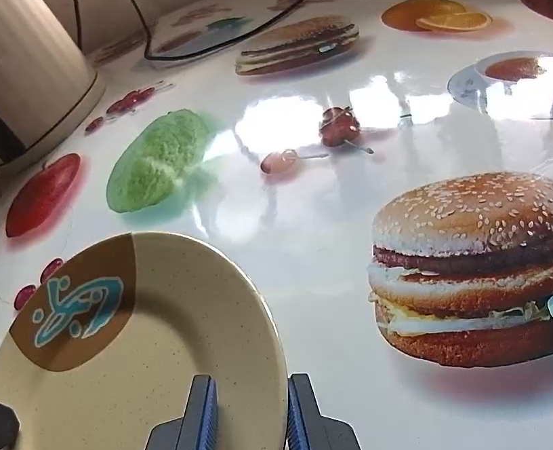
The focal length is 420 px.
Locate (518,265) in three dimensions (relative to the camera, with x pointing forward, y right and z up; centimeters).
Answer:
(13.5, 9.0, -1.2)

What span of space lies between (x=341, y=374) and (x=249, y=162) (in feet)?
0.411

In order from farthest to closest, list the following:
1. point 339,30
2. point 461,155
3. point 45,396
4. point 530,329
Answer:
1. point 339,30
2. point 461,155
3. point 45,396
4. point 530,329

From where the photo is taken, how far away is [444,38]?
238 millimetres

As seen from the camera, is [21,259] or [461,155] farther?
[21,259]

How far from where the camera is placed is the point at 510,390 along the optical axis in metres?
0.110

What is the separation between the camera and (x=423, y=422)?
0.115 metres

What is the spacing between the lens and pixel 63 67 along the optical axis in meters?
0.329

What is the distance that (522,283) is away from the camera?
13.1 centimetres

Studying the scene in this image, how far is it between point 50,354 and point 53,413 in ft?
0.090

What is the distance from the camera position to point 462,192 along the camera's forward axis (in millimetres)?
163

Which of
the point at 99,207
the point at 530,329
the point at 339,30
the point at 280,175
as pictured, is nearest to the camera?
the point at 530,329

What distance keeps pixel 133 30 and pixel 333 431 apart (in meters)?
0.543

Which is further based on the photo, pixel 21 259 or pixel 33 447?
pixel 21 259

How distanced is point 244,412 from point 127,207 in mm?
163

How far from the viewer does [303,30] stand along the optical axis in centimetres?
30.4

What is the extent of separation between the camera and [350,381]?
132 millimetres

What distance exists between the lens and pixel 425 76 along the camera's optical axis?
21.9 centimetres

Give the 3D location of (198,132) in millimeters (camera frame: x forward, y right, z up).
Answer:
(257, -48, 59)

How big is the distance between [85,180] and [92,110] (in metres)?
0.121

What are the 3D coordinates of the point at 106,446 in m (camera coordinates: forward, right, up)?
(0.125, -0.061, -0.078)

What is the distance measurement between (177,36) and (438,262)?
0.363m

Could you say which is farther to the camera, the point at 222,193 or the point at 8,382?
the point at 222,193
